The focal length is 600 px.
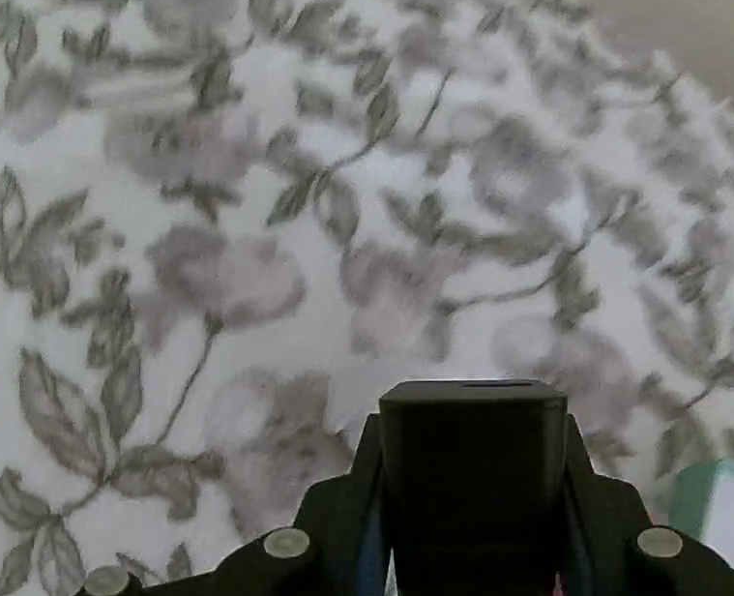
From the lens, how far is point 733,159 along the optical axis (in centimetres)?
34.7

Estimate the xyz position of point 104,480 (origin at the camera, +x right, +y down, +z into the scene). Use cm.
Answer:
(-10.0, 6.7, 20.1)

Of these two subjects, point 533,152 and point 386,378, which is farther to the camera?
point 533,152

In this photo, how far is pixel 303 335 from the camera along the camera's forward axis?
0.240 metres

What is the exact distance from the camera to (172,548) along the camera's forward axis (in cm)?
19.7

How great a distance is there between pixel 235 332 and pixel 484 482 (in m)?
0.160

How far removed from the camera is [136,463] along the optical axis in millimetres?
206

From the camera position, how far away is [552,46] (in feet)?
1.132

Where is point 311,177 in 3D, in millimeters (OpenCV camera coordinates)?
(-26, -54, 267)

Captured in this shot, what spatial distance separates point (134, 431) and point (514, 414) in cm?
16.7

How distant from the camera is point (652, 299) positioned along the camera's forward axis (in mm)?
283

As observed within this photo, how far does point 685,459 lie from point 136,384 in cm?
24.9

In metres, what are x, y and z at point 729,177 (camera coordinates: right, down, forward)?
(0.240, -0.081, 0.338)

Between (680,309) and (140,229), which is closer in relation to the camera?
(140,229)

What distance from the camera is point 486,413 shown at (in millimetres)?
92

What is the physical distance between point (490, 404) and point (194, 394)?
0.514ft

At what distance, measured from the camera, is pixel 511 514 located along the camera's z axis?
0.090 meters

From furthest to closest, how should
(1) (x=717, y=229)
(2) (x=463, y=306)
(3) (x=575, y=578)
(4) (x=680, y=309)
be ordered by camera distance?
(1) (x=717, y=229), (4) (x=680, y=309), (2) (x=463, y=306), (3) (x=575, y=578)

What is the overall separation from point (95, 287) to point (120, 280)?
0.011 m

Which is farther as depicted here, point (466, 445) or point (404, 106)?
point (404, 106)

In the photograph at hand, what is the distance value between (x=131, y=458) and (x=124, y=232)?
9.3 cm

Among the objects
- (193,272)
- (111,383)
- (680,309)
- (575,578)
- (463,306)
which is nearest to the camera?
(575,578)

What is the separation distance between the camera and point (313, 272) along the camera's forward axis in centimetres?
25.1
